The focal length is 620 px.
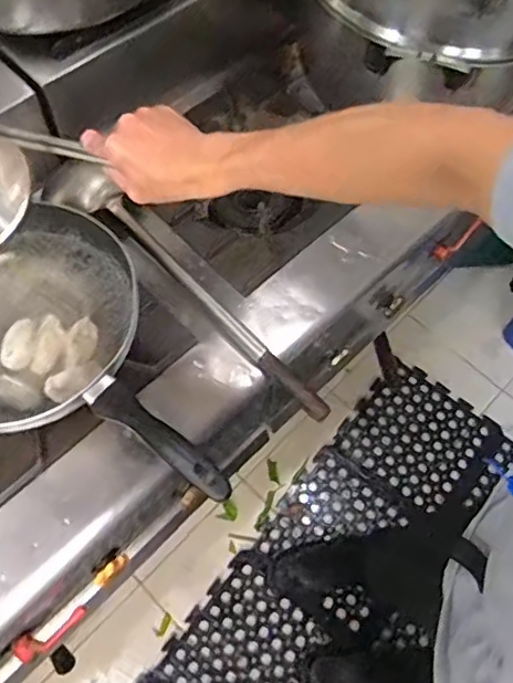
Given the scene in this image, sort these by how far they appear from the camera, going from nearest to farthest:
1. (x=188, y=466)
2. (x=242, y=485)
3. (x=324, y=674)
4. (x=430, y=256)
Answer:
(x=188, y=466) < (x=430, y=256) < (x=324, y=674) < (x=242, y=485)

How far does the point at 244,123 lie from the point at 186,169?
0.489m

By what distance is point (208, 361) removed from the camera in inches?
31.17

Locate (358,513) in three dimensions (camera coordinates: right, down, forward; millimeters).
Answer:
(230, 385, 1401)

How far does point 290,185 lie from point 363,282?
42.0 centimetres

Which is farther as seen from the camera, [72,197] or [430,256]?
[430,256]

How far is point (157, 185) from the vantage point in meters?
0.532

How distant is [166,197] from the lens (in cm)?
53.9

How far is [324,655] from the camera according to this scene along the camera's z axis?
1.292m

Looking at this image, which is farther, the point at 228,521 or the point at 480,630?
the point at 228,521

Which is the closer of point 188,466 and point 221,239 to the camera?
point 188,466

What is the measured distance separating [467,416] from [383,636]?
0.536 metres

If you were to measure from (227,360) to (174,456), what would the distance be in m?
0.204

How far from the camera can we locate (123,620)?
129.7 cm

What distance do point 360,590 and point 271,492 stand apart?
0.279 metres

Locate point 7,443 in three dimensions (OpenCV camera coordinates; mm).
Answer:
(-285, 117, 723)

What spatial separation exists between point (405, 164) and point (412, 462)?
115.3 cm

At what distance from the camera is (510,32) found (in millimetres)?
740

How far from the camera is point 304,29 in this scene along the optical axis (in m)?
0.892

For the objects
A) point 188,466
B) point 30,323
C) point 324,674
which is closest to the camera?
point 188,466

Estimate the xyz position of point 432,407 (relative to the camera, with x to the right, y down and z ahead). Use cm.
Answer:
(43.1, 16.0, 151.3)

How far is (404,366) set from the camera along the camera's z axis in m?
1.554

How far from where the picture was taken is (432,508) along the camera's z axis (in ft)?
4.578
